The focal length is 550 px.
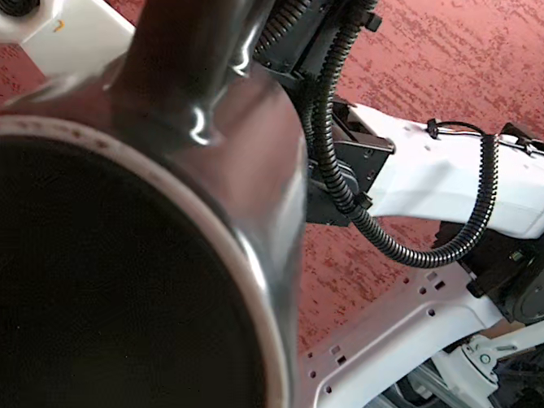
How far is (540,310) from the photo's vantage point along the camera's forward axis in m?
0.483

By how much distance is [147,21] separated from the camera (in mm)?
82

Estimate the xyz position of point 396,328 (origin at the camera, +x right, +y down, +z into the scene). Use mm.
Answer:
(96, 95, 517)

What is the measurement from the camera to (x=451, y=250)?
0.406 meters

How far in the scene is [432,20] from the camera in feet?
2.477

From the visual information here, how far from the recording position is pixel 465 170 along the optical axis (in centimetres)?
39.5

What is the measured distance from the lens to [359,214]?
341 mm

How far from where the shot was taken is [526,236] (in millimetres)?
457

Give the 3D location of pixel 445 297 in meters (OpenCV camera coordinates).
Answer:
(0.132, 0.068, 0.507)

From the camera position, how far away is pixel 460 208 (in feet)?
1.338

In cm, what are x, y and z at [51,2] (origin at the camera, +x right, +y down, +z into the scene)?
(-8.6, -7.4, 19.5)

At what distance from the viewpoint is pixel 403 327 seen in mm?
514
